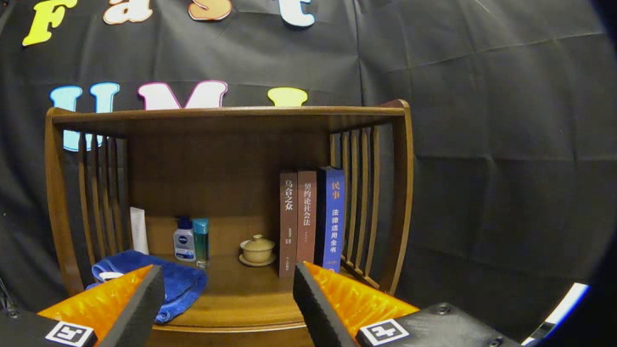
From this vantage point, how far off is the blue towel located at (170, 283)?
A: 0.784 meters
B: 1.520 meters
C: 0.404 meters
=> C
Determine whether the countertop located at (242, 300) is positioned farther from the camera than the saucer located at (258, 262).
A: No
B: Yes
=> A
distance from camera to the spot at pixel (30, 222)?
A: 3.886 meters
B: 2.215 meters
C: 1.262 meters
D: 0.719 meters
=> D
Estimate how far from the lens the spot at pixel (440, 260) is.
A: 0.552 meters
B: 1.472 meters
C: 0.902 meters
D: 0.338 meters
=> C
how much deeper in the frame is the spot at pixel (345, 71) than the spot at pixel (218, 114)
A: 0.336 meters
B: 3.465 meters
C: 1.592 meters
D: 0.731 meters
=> D
